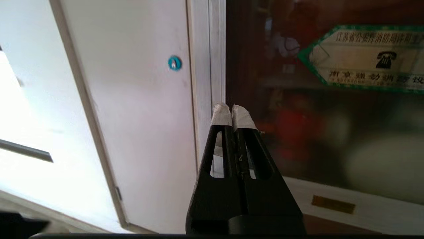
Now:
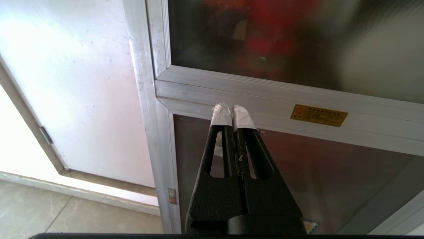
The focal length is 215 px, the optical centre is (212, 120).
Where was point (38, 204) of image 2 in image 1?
out of view
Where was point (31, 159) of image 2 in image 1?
[103, 211]
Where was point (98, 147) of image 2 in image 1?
[156, 206]
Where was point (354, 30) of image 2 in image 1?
[347, 151]
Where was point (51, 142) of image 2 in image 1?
[120, 199]
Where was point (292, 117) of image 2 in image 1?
[312, 203]
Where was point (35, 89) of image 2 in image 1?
[119, 159]
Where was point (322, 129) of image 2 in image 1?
[338, 215]
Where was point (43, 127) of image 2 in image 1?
[117, 187]
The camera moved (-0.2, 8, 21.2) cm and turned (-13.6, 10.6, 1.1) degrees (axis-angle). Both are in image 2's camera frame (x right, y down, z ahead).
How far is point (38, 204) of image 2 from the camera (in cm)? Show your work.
In image 1: out of view, so can't triangulate
Estimated depth ~ 118.3 cm
